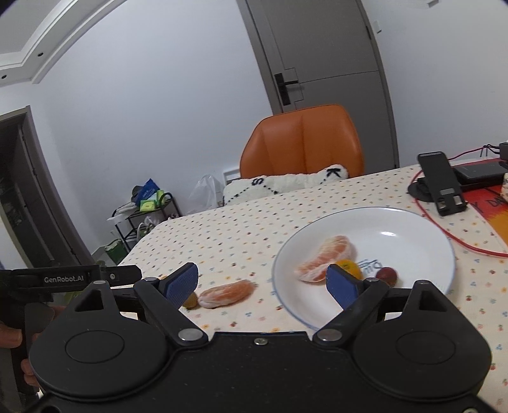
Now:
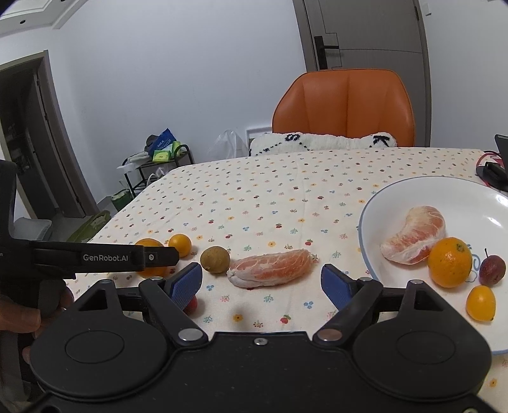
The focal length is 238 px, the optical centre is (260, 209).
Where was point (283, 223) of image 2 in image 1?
[236, 262]
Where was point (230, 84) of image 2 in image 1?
[203, 130]
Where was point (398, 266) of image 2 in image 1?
[307, 283]
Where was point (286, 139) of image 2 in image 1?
[253, 183]
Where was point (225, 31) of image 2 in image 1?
[192, 80]
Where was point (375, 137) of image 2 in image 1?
[328, 171]
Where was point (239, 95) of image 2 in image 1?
[213, 140]
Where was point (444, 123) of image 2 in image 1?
[408, 135]
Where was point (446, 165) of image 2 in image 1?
[378, 191]
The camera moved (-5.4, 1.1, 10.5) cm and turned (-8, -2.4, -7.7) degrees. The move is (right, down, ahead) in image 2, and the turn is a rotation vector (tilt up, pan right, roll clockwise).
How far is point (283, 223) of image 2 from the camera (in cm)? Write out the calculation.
Match in image 1: (236, 262)
Lens distortion: small
With the camera's turn undone = (236, 262) rotated by (8, 2.4, 7.7) degrees = (242, 225)
Shift in x = 242 - 283 = -41 px
Pixels from centre = 242 - 260 = -18 px
Depth = (focal length * move right - pixels from centre * move ahead) / shift = (238 * (-5.4) - (-18) * 10.5) / (-41) = (-1285.2 - (-189)) / (-41) = -1096.2 / (-41) = 26.7 cm
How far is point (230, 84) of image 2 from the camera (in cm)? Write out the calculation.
Match in image 1: (203, 130)
Lens distortion: too large to triangulate
Depth by eye: about 151.3 cm
